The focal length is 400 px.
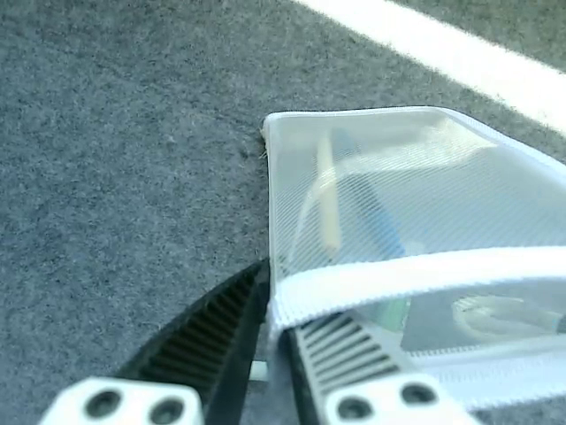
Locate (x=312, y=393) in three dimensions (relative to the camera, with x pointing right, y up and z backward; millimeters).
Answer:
(6, -36, -81)

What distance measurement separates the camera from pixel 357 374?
84 mm

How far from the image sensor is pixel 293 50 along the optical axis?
0.293 meters

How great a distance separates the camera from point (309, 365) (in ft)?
0.290

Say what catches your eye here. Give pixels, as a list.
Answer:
- translucent white mesh pouch [397, 195]
- pale yellow stick [328, 200]

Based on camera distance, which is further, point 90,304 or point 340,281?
point 90,304

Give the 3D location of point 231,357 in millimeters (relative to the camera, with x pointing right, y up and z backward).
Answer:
(-12, -33, -92)

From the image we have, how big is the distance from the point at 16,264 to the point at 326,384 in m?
0.279

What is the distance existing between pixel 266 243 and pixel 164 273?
73 mm

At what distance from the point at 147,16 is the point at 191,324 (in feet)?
0.905

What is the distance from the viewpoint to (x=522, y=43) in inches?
11.42

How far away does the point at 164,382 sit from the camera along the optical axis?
3.18 inches

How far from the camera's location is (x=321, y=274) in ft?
0.366

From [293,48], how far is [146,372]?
263mm

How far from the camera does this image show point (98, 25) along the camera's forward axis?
0.984ft

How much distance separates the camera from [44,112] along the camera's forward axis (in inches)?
11.54

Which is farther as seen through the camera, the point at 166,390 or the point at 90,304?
the point at 90,304

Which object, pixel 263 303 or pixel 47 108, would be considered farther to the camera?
pixel 47 108
